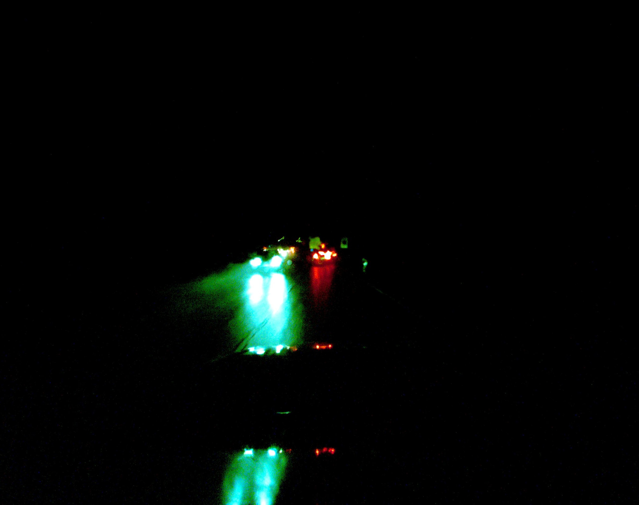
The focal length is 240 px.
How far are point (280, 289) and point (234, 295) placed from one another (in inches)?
71.7

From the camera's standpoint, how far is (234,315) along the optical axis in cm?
587

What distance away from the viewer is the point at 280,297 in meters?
8.15

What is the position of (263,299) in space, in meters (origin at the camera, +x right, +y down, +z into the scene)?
(-1.96, 1.55, 7.76)

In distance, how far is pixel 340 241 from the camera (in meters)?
36.2

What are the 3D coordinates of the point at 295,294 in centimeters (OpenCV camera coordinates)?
(-102, 152, 858)

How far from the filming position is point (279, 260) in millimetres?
20435

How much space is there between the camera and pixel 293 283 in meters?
11.5

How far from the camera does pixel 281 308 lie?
21.1ft

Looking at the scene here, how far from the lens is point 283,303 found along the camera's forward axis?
7138mm

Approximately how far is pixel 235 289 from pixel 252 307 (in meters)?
3.82

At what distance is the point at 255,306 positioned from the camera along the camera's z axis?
6751 millimetres

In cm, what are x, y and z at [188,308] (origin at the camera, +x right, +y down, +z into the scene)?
(-389, 162, 686)

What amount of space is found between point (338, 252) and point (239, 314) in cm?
3055

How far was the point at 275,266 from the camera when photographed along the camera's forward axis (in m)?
20.2

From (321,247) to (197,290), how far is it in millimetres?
62342

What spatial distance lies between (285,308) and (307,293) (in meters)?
2.05
